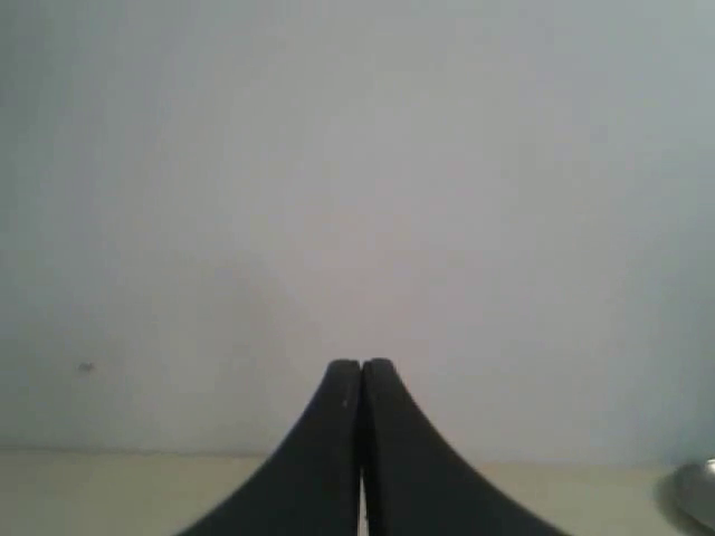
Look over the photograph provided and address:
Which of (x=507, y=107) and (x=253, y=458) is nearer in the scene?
(x=507, y=107)

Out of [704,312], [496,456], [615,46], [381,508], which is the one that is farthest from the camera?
[496,456]

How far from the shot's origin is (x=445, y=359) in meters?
0.657

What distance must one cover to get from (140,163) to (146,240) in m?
0.093

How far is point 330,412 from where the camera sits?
0.090m

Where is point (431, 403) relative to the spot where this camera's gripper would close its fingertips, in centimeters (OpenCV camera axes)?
(9.1, 15.8, 54.9)

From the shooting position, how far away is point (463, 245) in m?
0.627

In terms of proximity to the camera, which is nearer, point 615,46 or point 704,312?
point 615,46

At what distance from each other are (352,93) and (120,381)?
1.550 feet

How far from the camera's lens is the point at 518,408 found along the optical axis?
2.160ft

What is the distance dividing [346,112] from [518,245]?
24.3cm

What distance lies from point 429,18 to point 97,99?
0.386 metres

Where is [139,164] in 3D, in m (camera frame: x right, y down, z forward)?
(-0.256, -0.096, 0.655)

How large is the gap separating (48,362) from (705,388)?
31.77 inches

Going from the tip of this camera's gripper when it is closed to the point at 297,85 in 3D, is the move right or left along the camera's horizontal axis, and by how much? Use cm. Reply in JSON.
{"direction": "left", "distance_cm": 6.5}

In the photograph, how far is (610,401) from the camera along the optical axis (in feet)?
2.120

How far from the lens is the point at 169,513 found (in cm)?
60.5

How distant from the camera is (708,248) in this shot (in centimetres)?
59.9

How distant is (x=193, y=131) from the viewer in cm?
63.6

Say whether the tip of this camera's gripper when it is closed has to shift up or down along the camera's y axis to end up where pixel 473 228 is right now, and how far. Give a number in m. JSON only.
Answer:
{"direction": "up", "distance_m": 0.054}

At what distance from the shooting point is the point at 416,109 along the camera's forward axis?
0.599 meters

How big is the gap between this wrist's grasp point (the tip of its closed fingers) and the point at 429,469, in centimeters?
4.8

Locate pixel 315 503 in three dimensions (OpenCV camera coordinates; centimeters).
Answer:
(-0.5, 3.1, 6.7)

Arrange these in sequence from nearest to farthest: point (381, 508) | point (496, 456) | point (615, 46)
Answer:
point (381, 508) → point (615, 46) → point (496, 456)

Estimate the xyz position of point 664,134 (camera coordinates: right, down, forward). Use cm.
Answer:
(32.0, -11.6, 57.8)

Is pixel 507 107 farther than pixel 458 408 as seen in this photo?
No

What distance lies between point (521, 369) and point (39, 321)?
0.609 m
